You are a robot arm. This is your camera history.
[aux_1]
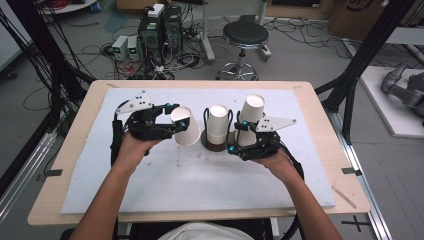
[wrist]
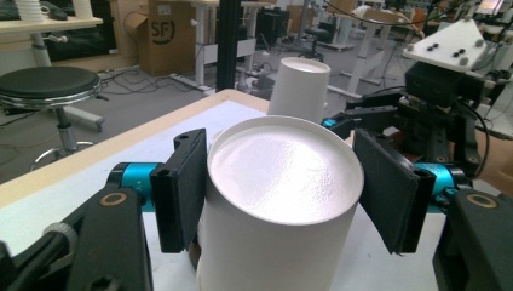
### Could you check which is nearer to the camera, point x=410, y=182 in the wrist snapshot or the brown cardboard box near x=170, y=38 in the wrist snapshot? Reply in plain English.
That's point x=410, y=182 in the wrist snapshot.

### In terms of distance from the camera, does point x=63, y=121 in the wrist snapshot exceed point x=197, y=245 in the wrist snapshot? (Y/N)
Y

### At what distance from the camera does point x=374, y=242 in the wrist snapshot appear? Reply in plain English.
Roughly 34.4 centimeters.

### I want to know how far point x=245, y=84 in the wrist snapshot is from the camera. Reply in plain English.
Point x=245, y=84 in the wrist snapshot sits about 242.2 centimeters away.

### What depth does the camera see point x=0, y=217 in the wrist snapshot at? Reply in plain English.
I'd say 31.0 centimeters.

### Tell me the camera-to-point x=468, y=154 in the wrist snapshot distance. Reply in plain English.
Close to 20.1 centimeters.

